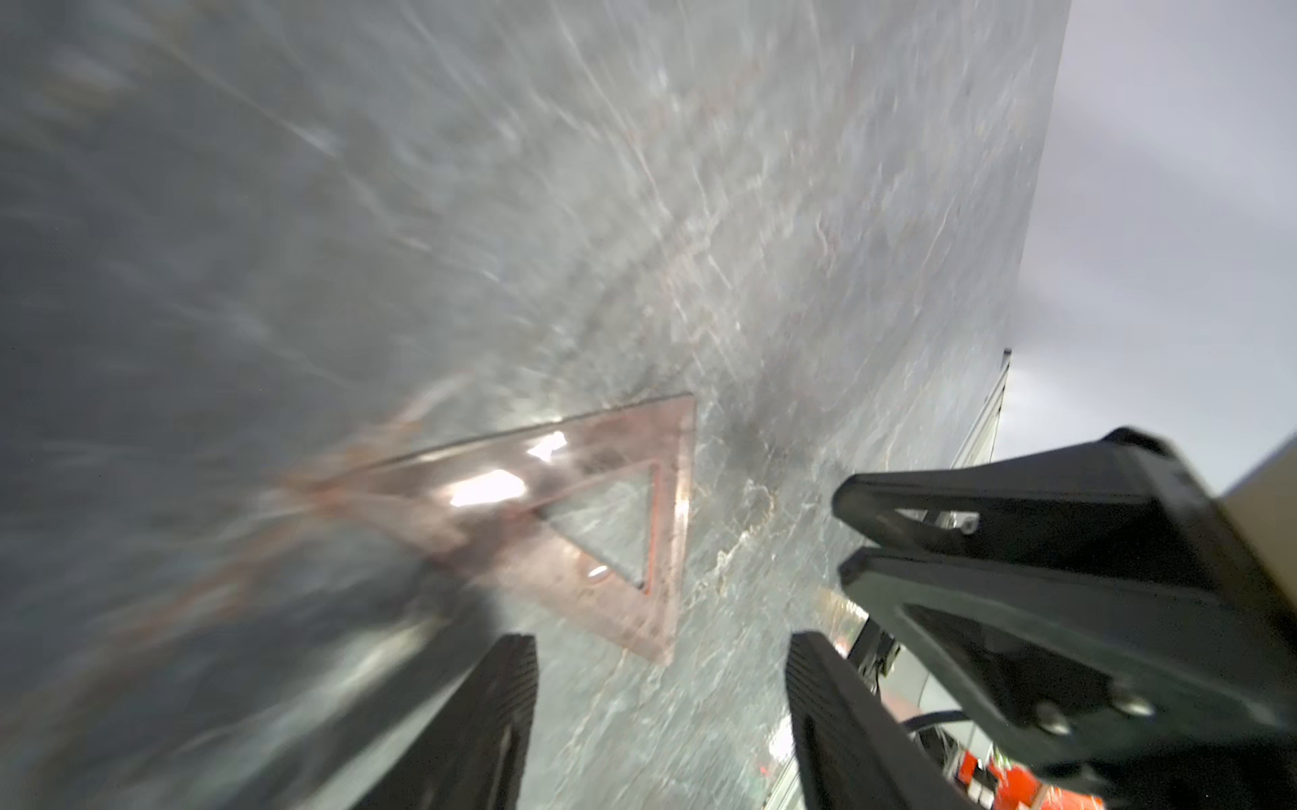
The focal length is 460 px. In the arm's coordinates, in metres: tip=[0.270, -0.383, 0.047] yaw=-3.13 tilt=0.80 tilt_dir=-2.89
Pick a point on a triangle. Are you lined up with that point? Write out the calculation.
Triangle: pixel (466, 499)
Going straight down, the gripper lands at: (576, 592)
Gap right in the image ≈ -0.024 m
Gap up in the image ≈ 0.033 m
Image right, in the arm's axes = (cos(yaw), sin(yaw)) = (cos(-3.13), sin(-3.13)) = (-1.000, -0.012)
Image up, in the arm's axes = (-sin(yaw), cos(yaw)) = (0.012, -1.000)
Move = gap right × image right + gap up × image up = -0.024 × (-1.000, -0.012) + 0.033 × (0.012, -1.000) = (0.024, -0.033) m
Target = tip + move = (0.270, -0.383) + (0.024, -0.033) = (0.294, -0.416) m
Distance to move = √(0.024² + (-0.033)²) = 0.041 m
Lined up (within 0.02 m)? 0.041 ≥ 0.02, so no
